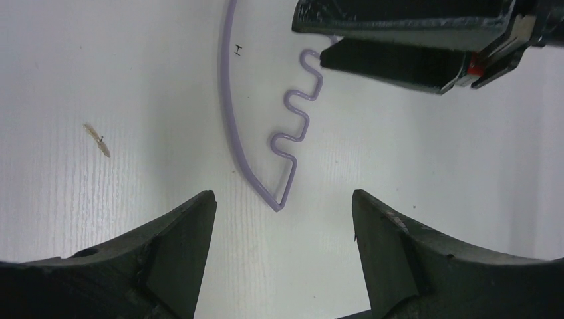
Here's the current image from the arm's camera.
> The point at (439, 62) — depth? A rough figure will do.
The depth is 177 millimeters.
> Need depth of the point at (3, 219) from the camera. A rough figure will do.
Its depth is about 205 millimeters.
> Estimate depth: the point at (342, 133). A rough figure will do.
328 millimeters.
> I want the depth gap: how far behind the point at (368, 211) is the point at (384, 56)? A rough figure will do.
68 millimeters.
> The point at (465, 296) closer than the point at (143, 14)?
yes
> I need the actual distance from the point at (143, 14) to the point at (465, 296), not the on-screen one. A rough figure will do.
The distance is about 279 millimeters.
